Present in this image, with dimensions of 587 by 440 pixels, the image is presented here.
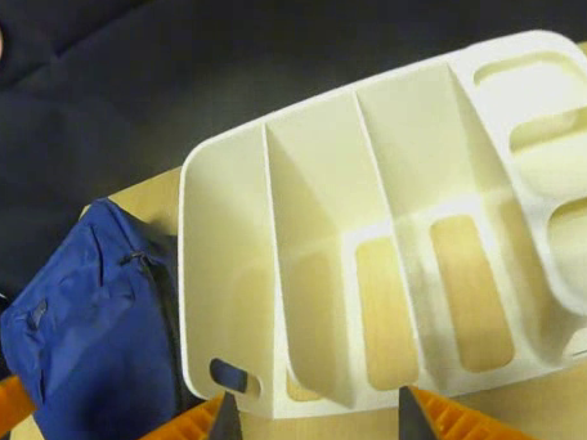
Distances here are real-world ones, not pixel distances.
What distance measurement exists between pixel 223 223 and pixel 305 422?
0.761 feet

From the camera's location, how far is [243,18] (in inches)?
17.17

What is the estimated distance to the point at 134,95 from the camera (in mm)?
541

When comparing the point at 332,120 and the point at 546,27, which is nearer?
the point at 332,120

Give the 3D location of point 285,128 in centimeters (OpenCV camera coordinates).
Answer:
(-0.7, -8.3, 32.0)

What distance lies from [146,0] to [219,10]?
0.090m

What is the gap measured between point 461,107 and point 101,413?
466 mm

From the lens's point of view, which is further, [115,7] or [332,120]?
[115,7]

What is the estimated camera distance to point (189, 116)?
0.585m

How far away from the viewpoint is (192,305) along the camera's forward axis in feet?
0.999

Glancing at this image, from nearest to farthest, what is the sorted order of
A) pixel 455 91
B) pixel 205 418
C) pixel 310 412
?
pixel 205 418, pixel 455 91, pixel 310 412

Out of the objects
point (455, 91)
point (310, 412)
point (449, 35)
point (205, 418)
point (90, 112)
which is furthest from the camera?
point (90, 112)

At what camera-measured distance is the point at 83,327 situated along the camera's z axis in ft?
1.402

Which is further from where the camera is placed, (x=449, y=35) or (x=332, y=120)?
(x=449, y=35)

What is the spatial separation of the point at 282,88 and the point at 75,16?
302 millimetres

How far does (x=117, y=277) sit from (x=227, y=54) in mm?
339

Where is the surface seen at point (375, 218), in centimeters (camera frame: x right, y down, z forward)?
(8.4, -0.2, 41.7)

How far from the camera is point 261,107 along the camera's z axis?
57.4 centimetres

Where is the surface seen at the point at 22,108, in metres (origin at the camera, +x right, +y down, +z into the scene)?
(-0.432, -0.203, 0.537)

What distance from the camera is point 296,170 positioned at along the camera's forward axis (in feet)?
1.167

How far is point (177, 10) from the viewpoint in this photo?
16.51 inches

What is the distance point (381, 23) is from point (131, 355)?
510 mm

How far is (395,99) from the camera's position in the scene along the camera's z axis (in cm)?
29.7
